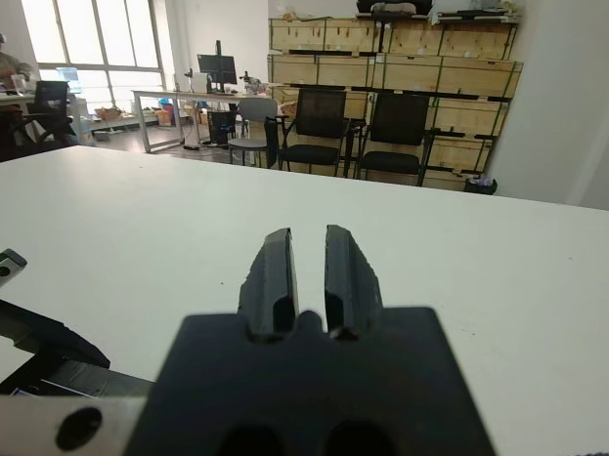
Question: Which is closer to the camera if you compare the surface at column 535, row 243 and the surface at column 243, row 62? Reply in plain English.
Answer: It's the surface at column 535, row 243.

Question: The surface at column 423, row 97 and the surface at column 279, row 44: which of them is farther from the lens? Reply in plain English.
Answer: That's the surface at column 279, row 44.

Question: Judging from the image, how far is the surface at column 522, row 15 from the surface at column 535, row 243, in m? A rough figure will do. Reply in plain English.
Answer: About 2.6m.

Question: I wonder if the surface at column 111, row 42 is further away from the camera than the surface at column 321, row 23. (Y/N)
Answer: Y

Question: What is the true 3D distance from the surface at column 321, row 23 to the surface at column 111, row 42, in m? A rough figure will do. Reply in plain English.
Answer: Close to 2.9m.

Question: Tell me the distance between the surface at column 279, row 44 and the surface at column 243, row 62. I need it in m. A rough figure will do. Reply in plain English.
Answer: Roughly 1.2m.

